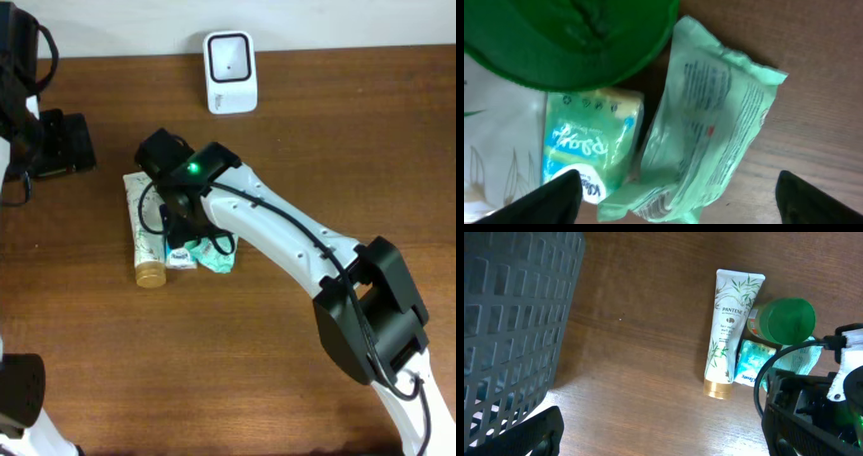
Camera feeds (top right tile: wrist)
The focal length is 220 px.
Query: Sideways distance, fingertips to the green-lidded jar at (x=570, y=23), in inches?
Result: Looks like 1.1 in left.
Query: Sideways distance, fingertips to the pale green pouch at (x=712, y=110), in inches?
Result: Looks like 0.7 in right.
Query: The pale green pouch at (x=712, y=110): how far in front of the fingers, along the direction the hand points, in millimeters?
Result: Roughly 32 mm.
